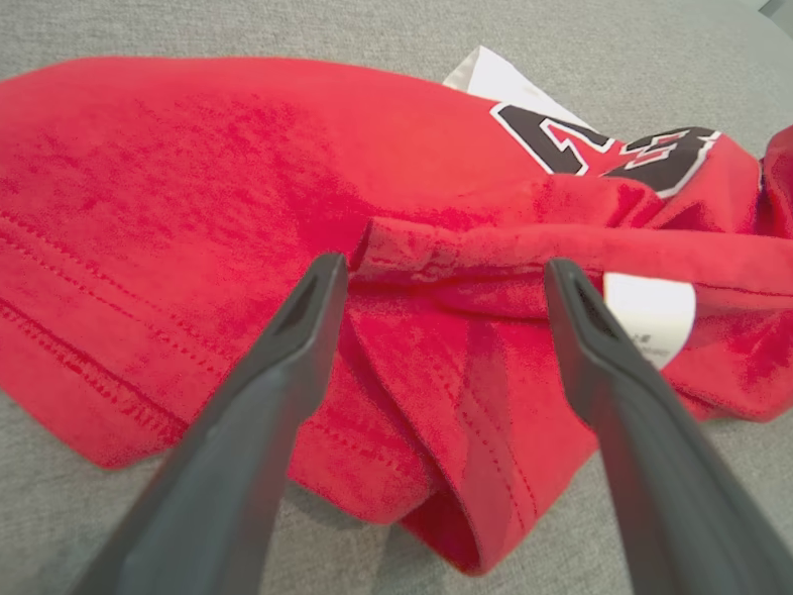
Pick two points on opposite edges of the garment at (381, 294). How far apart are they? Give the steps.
True size ~ 12.7 cm
Edges: (351, 513), (411, 76)
Size in pixels = sqrt((411 - 351)**2 + (513 - 76)**2) = 441 px
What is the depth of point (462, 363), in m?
0.121
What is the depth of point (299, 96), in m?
0.135
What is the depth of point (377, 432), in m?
0.112
